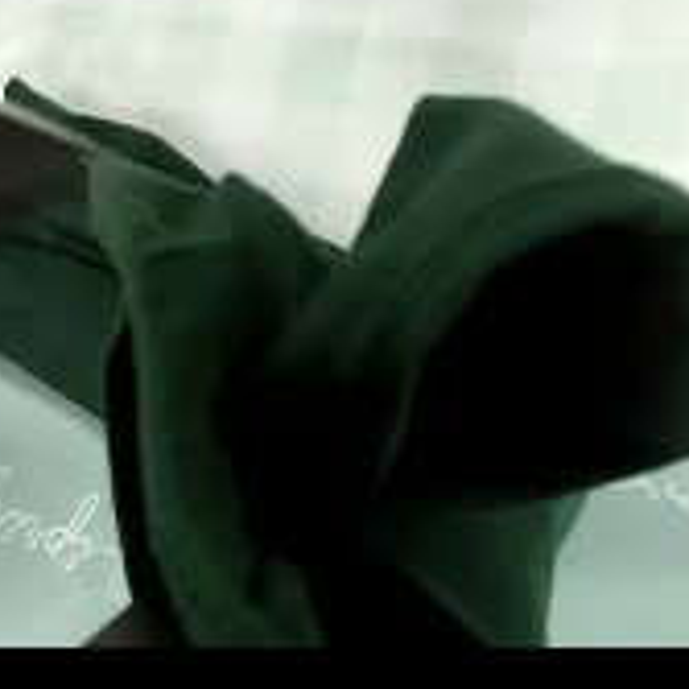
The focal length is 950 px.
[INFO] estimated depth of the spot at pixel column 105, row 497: 512 millimetres
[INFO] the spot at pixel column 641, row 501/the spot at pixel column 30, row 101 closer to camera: The spot at pixel column 641, row 501
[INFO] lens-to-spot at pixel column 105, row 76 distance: 535 millimetres
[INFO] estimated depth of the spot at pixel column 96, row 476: 515 millimetres
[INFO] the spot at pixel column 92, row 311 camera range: 519 millimetres
